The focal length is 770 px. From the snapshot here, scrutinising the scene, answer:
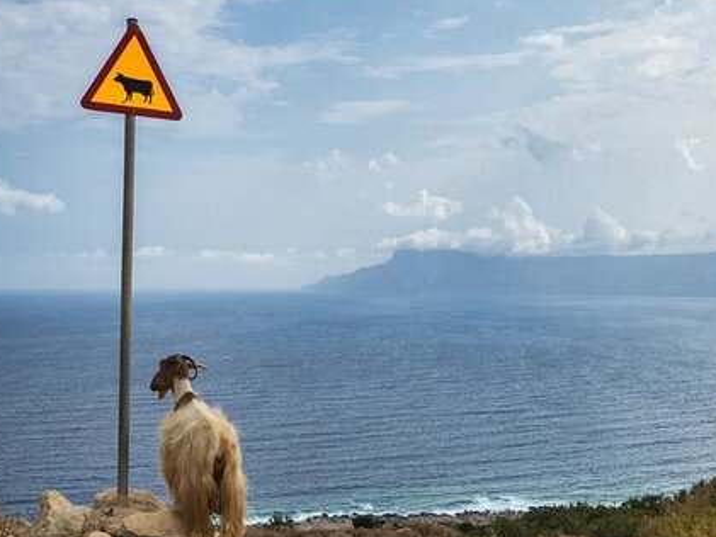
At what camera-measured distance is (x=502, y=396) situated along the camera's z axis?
265 feet

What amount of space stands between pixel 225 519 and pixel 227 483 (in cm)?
42

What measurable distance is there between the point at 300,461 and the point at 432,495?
1098cm

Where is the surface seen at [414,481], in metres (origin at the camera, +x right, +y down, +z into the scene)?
(3.81, 14.65, 53.97)

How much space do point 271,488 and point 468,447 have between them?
18.3 m

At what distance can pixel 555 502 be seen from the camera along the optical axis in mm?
49466

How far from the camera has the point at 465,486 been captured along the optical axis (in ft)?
173

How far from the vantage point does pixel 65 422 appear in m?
66.8

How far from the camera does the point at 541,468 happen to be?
5746cm

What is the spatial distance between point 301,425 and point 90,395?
25.2 m

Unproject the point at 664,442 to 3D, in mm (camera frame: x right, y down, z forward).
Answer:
(24357, 13870, 63350)

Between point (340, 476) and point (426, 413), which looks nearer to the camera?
point (340, 476)

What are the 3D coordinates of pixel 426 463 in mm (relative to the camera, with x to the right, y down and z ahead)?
(4988, 14413, 58169)

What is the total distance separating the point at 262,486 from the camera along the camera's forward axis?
5139 cm

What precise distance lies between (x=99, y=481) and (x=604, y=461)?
3624cm

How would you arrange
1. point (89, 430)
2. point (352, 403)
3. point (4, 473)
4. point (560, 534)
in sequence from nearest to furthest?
point (560, 534)
point (4, 473)
point (89, 430)
point (352, 403)

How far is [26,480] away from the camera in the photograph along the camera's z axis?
51.5m

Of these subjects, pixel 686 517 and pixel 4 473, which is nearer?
pixel 686 517

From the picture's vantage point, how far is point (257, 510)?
46.4 meters

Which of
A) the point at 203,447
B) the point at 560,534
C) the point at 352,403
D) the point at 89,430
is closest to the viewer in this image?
the point at 203,447

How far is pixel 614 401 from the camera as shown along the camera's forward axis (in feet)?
260

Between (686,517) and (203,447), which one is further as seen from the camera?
(686,517)

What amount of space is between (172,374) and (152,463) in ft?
163
